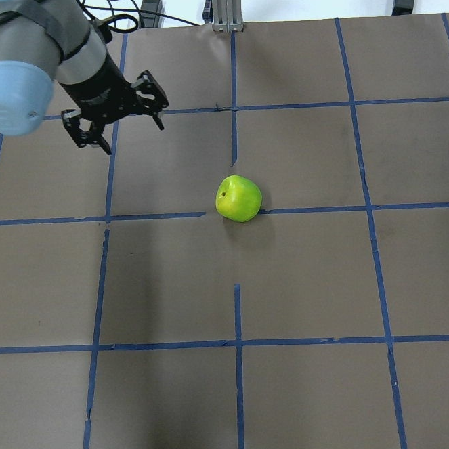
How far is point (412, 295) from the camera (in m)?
0.803
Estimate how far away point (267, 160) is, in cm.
92.8
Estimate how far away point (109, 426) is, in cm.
74.1
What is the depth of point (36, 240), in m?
0.882
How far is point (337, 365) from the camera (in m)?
0.766
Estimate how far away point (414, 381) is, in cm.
74.6
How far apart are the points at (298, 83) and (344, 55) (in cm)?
13.0
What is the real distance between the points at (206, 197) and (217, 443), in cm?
42.6
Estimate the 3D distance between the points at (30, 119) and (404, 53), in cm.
84.1
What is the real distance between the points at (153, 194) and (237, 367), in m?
0.357
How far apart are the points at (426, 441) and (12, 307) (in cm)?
71.2
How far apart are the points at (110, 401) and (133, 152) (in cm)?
46.7
